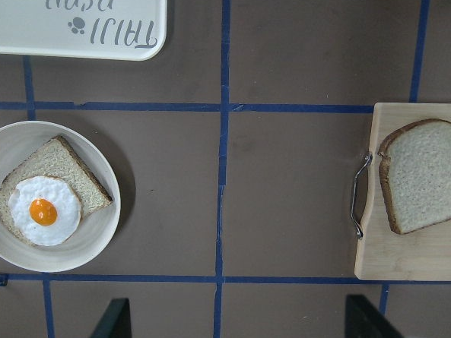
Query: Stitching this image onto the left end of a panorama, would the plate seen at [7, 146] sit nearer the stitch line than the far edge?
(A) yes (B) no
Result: B
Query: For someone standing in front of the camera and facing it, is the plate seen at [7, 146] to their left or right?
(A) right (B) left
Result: A
